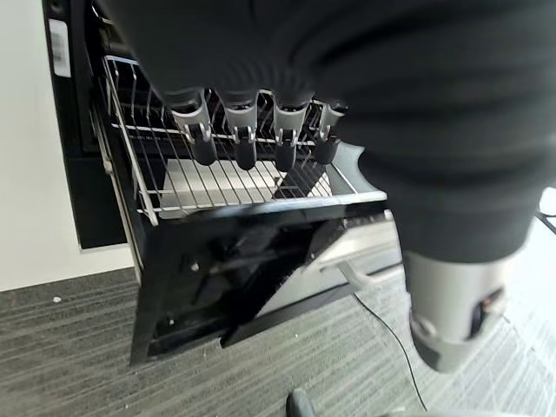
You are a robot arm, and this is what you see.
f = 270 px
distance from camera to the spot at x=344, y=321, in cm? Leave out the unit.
90.8
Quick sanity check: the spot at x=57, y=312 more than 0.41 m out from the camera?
yes
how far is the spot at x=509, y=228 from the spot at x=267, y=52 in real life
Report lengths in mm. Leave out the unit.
66
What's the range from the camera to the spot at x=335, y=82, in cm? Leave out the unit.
6.1
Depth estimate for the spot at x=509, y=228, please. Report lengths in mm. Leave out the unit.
60
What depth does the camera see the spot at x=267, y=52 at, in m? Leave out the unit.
0.062
